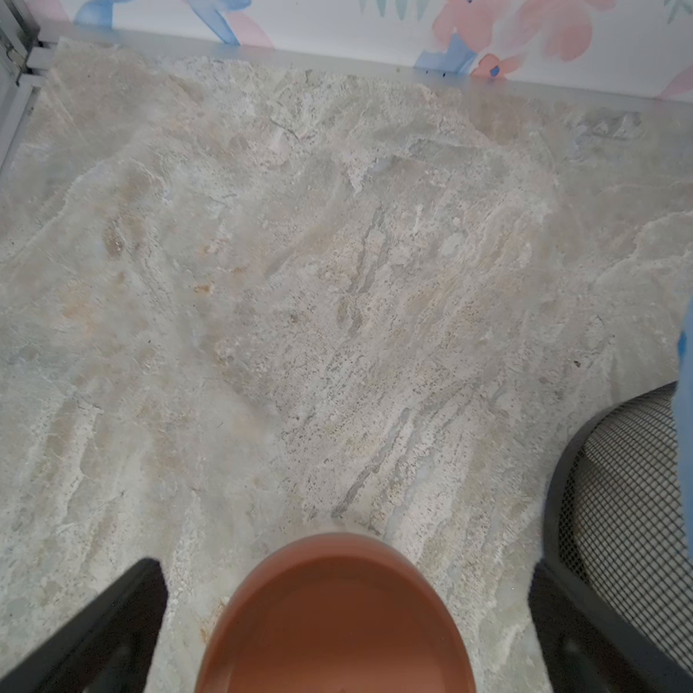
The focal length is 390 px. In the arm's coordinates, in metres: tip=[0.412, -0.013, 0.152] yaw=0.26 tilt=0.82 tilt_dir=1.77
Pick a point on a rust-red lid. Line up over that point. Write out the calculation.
Rust-red lid: pixel (337, 618)
Going straight down, the gripper lands at: (345, 561)
Gap right in the picture ≈ -0.002 m
Gap up in the picture ≈ -0.015 m
Picture right, in the arm's axes = (cos(yaw), sin(yaw)) = (cos(0.26), sin(0.26)) = (0.966, 0.257)
Picture up, in the arm's axes = (-sin(yaw), cos(yaw)) = (-0.257, 0.966)
Move = gap right × picture right + gap up × picture up = -0.002 × (0.966, 0.257) + (-0.015) × (-0.257, 0.966) = (0.002, -0.015) m
Target = tip + move = (0.412, -0.013) + (0.002, -0.015) = (0.414, -0.028) m
Distance to move = √(0.002² + (-0.015)²) = 0.015 m
Lined up already (within 0.02 m)? 0.015 < 0.02, so yes
